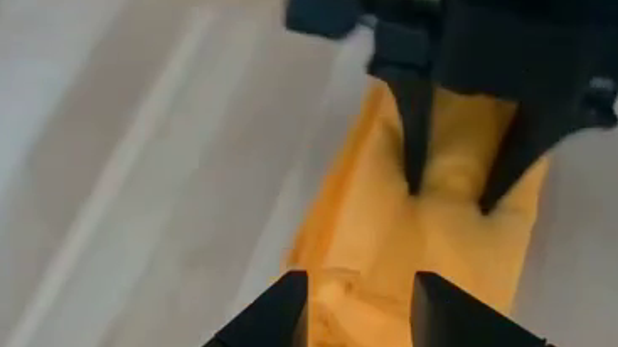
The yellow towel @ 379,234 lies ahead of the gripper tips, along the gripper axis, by 16 cm.
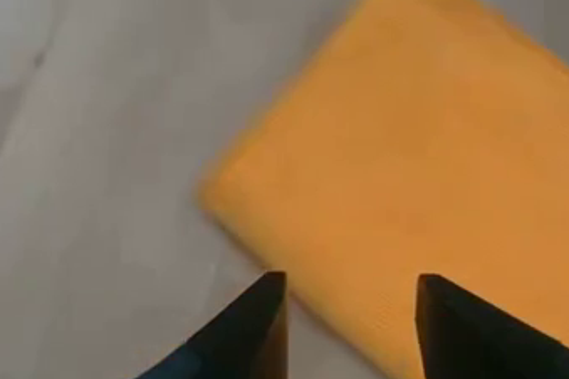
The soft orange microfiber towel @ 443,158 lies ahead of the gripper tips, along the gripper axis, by 12 cm.
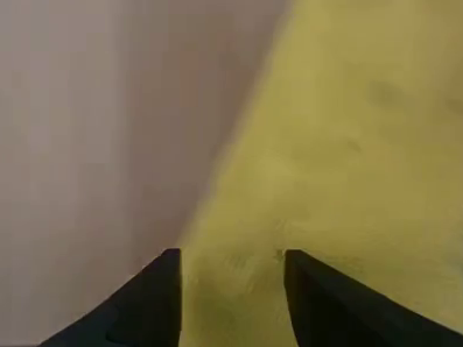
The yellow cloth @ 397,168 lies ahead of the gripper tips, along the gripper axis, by 4 cm.
